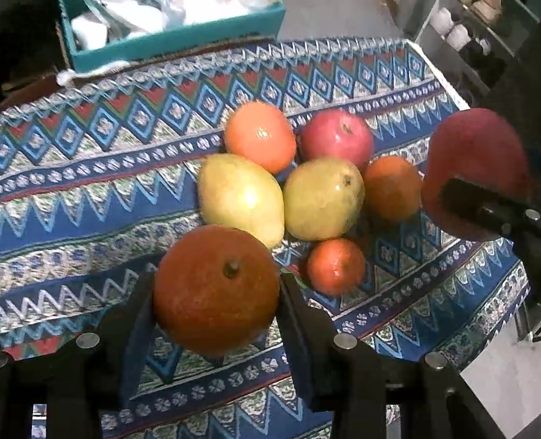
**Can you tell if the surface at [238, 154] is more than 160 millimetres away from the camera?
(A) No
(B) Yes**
B

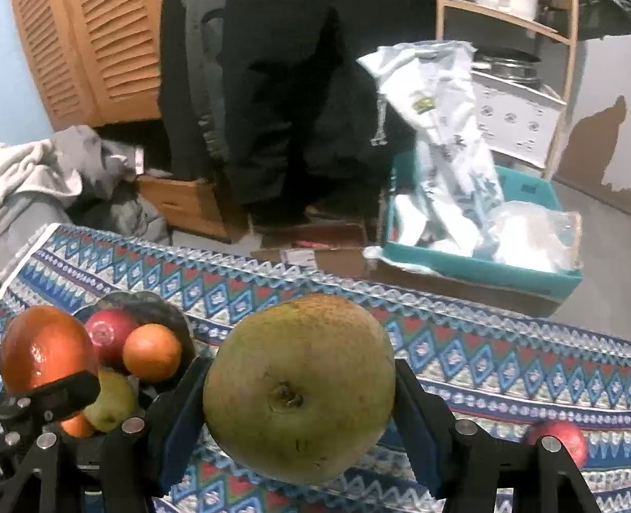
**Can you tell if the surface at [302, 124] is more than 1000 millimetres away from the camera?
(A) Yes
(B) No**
B

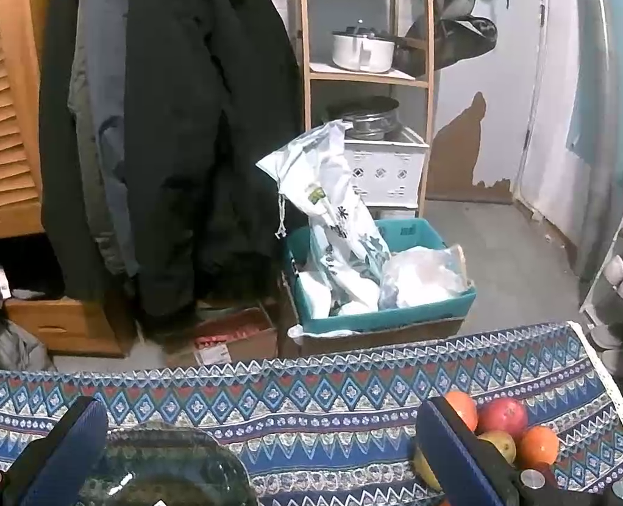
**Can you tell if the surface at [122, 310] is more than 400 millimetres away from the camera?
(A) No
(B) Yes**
B

